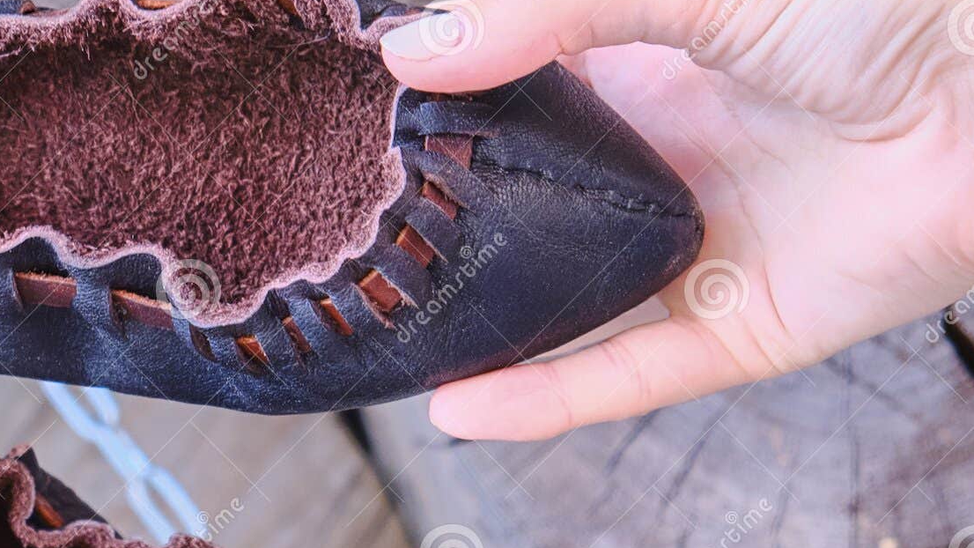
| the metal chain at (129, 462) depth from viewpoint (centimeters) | 34.0 |
